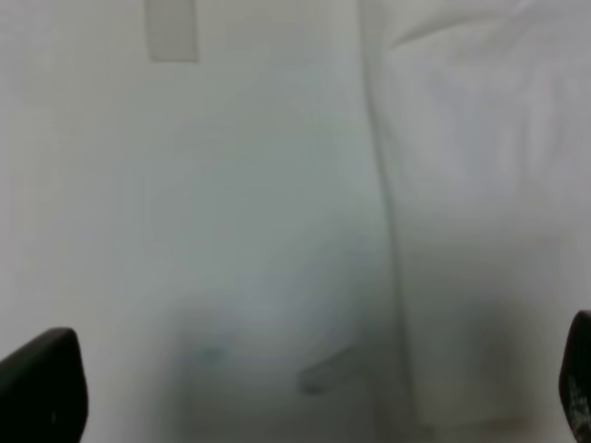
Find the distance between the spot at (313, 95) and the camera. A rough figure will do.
Approximately 19 cm

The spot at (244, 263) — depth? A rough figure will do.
Approximately 18 cm

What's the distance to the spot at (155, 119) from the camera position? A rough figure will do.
Approximately 18 cm

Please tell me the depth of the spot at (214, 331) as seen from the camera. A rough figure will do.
Approximately 17 cm

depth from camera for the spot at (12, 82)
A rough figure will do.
Approximately 17 cm

